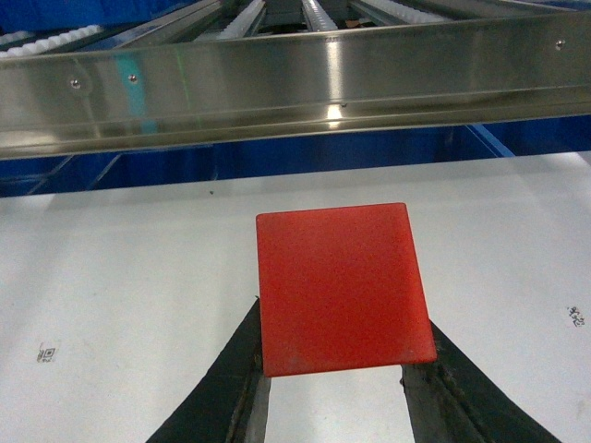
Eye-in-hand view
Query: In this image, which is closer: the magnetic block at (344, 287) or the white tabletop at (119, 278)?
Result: The magnetic block
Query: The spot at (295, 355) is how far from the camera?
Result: Approximately 2.8 inches
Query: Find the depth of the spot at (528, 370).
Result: Approximately 11.6 inches
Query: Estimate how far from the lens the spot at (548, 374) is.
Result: Approximately 11.5 inches
